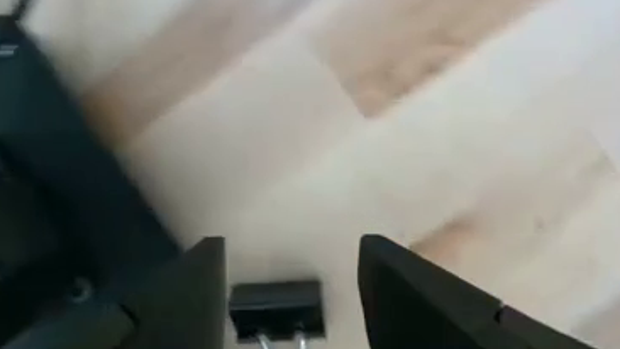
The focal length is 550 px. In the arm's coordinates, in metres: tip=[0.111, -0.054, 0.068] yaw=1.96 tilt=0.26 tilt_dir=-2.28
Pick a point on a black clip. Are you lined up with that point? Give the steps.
Black clip: at (276, 314)
Spot straight below the gripper: (305, 192)
Gap right in the picture ~ -0.009 m
Gap up in the picture ~ -0.042 m
Picture right, in the arm's axes = (cos(yaw), sin(yaw)) = (cos(1.96), sin(1.96)) = (-0.379, 0.925)
Picture up, in the arm's axes = (-sin(yaw), cos(yaw)) = (-0.925, -0.379)
Move = gap right * picture right + gap up * picture up = -0.009 * (-0.379, 0.925) + (-0.042) * (-0.925, -0.379) = (0.042, 0.008) m
Target = tip + move = (0.111, -0.054) + (0.042, 0.008) = (0.153, -0.046) m
Length of the move = sqrt(0.042**2 + 0.008**2) = 0.043 m
Lined up (within 0.02 m)? 0.043 >= 0.02, so no
